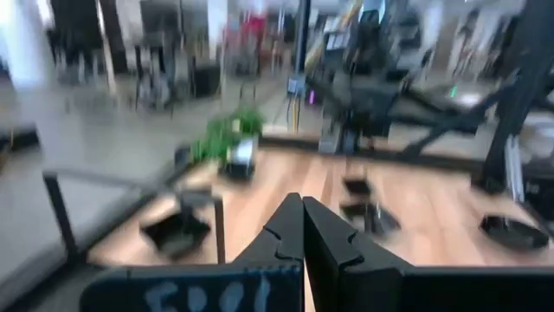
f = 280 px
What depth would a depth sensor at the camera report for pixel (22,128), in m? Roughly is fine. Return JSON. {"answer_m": 2.8}
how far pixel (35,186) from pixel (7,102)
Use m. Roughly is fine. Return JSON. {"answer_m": 2.3}
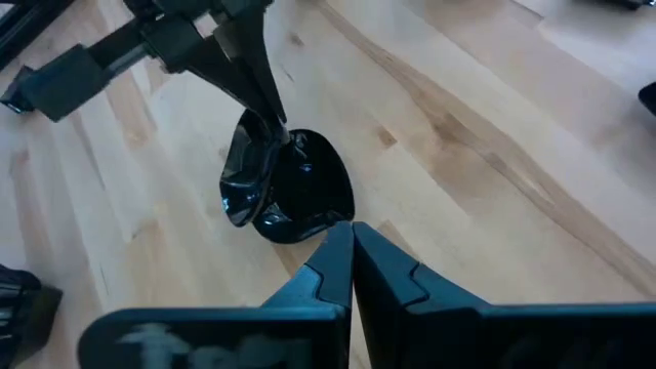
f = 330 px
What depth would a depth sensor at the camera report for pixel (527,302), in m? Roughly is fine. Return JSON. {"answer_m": 0.2}
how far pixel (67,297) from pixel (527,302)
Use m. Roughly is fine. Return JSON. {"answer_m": 0.4}
